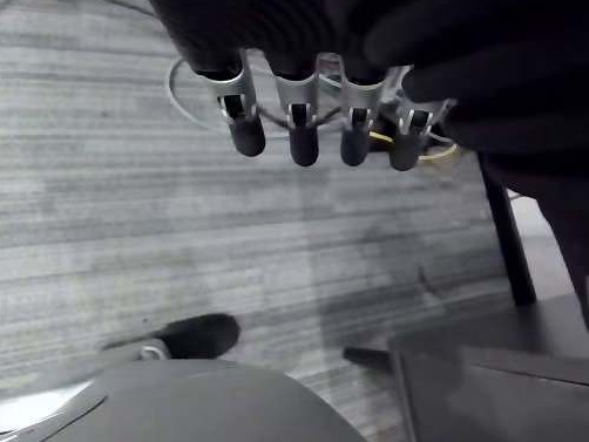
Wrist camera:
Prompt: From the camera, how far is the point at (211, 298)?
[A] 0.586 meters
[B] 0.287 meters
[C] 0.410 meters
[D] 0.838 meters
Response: [A]

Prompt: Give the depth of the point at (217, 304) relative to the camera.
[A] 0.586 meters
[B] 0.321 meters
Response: [A]

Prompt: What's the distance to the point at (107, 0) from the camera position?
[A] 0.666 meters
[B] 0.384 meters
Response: [A]

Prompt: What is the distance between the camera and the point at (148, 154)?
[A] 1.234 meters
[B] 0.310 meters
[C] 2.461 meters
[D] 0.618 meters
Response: [D]

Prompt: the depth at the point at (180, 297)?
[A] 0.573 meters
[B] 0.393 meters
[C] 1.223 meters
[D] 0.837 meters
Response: [A]

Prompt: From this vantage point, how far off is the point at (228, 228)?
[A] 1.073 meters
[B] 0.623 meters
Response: [B]

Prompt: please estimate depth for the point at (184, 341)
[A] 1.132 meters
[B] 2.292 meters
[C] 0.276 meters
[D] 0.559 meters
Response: [D]

